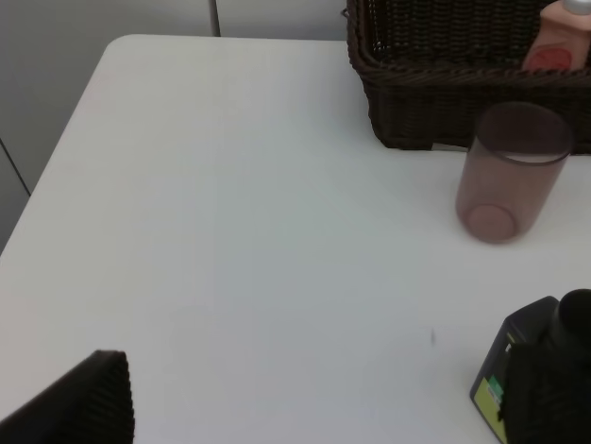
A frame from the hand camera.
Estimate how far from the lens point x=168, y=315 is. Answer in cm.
It's about 41.8 cm away.

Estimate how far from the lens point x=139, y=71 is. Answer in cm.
It's about 61.2 cm away.

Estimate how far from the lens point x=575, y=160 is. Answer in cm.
It's about 52.0 cm away.

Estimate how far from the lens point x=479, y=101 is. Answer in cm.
It's about 47.2 cm away.

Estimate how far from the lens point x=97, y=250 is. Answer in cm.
It's about 45.7 cm away.

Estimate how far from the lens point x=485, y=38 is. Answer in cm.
It's about 59.5 cm away.

